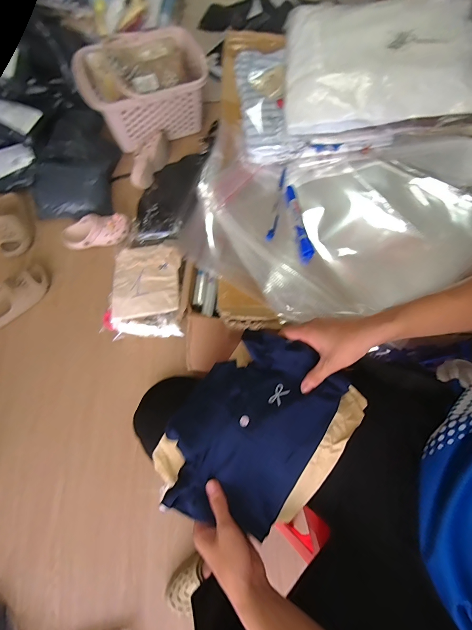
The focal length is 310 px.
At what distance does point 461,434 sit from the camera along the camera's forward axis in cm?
33.9

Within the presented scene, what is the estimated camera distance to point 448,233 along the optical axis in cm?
46.9

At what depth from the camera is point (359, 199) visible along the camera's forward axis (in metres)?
0.545

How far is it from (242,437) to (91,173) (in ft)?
3.532

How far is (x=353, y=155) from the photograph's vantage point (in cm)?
53.1

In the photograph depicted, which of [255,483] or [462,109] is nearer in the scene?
[255,483]

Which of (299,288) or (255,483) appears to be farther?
(299,288)

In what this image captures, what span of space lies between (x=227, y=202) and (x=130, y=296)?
0.547 m

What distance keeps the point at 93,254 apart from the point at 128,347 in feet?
1.170

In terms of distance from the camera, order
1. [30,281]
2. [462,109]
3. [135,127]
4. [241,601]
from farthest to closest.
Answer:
[135,127], [30,281], [462,109], [241,601]

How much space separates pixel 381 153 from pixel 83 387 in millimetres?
1033

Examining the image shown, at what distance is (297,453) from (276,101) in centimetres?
56.0

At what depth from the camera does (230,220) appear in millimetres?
504

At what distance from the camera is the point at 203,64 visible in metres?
1.124

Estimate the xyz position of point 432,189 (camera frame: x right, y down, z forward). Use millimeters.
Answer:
(304, -193, 482)

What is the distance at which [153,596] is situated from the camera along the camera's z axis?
85.9cm

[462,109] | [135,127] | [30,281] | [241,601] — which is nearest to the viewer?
[241,601]

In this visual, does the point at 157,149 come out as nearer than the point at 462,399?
No

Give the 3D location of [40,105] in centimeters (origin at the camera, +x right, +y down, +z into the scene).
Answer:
(-73.7, -78.8, 117.3)

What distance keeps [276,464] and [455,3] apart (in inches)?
29.18

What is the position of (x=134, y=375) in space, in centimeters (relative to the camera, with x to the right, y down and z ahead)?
(-33.1, 19.8, 102.0)

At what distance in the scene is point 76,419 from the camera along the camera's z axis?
1006 mm

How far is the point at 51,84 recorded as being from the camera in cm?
118.2
